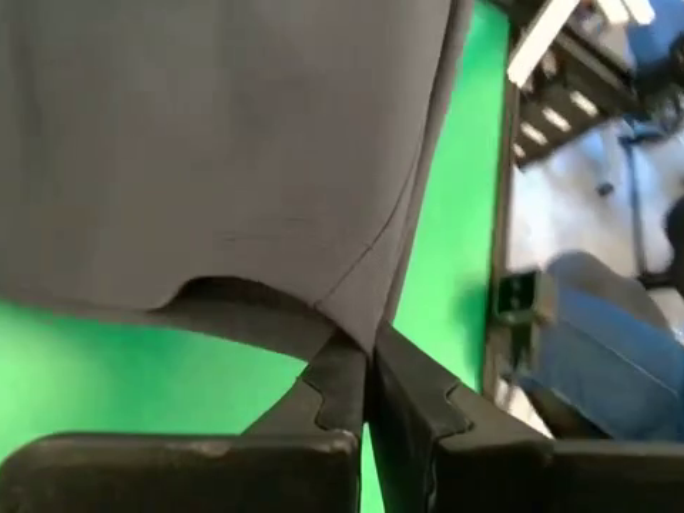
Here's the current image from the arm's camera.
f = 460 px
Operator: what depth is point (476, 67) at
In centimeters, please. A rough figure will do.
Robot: 56 cm
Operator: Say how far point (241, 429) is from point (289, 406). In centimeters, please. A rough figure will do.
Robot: 25 cm
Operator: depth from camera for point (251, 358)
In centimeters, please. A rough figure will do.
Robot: 31 cm
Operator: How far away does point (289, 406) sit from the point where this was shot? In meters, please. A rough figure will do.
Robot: 0.06 m
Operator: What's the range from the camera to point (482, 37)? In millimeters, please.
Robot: 588 mm
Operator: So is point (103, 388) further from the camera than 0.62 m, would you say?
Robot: nope
